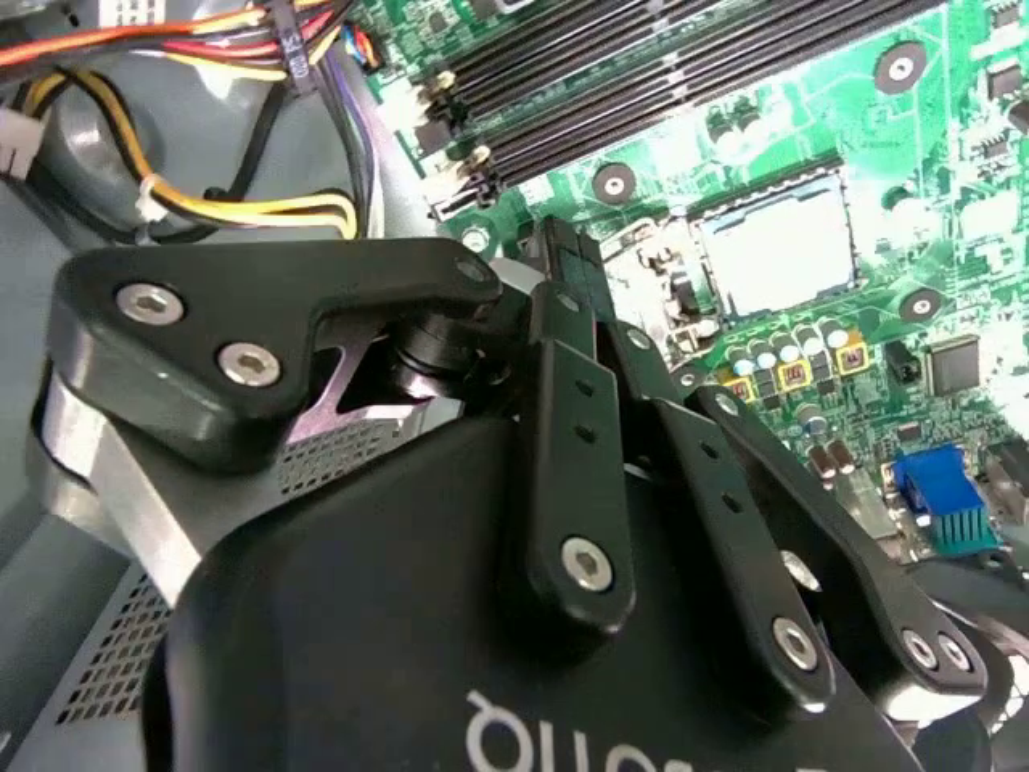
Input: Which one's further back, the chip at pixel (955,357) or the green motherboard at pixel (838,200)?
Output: the chip
